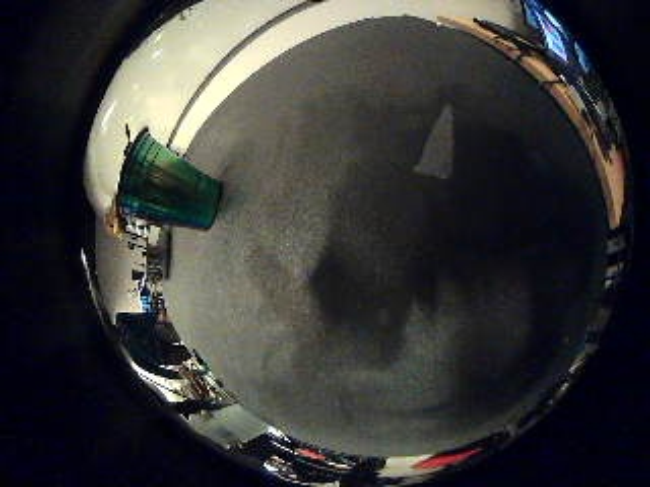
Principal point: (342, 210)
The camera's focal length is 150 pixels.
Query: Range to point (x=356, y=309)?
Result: 0.073 meters.
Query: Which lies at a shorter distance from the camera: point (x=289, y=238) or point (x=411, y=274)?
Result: Point (x=411, y=274).
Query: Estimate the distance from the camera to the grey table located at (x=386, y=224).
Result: 0.085 meters.
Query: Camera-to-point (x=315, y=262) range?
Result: 0.090 meters.
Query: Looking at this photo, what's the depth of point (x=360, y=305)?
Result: 0.074 meters.
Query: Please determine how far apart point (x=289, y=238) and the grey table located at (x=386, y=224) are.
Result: 0.068 meters.
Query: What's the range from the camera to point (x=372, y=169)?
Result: 0.099 meters.
